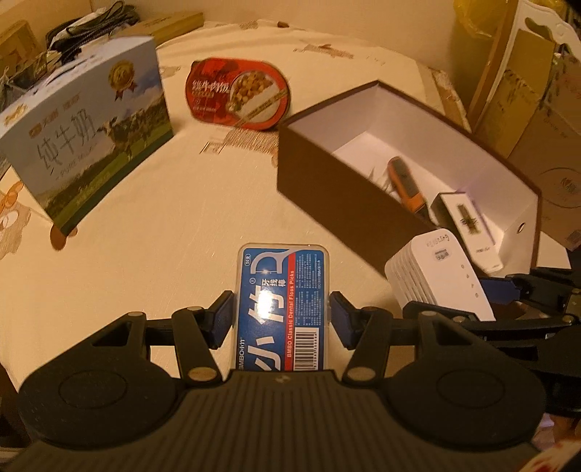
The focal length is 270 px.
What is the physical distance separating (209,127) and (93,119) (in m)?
0.233

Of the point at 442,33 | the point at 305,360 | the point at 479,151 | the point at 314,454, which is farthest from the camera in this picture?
the point at 442,33

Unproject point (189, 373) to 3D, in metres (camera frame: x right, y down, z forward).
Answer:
(-0.024, 0.037, 0.061)

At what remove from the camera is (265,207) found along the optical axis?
1.250ft

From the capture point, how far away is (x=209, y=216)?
14.46 inches

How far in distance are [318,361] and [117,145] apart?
416 millimetres

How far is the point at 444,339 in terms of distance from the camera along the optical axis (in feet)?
0.250

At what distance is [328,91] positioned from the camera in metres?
0.594

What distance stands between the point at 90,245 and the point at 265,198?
275 millimetres

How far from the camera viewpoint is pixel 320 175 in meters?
0.305

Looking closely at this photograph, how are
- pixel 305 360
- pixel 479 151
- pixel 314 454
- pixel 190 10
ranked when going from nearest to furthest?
pixel 314 454 → pixel 305 360 → pixel 479 151 → pixel 190 10

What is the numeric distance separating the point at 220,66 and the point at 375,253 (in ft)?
1.349

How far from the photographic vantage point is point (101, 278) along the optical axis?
0.302 metres

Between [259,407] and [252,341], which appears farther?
[252,341]

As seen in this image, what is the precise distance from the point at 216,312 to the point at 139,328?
0.126 feet

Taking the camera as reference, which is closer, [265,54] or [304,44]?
[265,54]

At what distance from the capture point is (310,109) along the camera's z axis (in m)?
0.328

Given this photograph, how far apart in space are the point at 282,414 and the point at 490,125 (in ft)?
2.573

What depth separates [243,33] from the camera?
0.812 metres

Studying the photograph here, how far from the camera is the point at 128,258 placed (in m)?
0.323

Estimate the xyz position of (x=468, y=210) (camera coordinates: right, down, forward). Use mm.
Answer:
(289, -32, 348)

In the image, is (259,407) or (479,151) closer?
(259,407)

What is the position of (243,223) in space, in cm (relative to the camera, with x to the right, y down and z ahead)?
(-5.3, -1.1, 36.4)
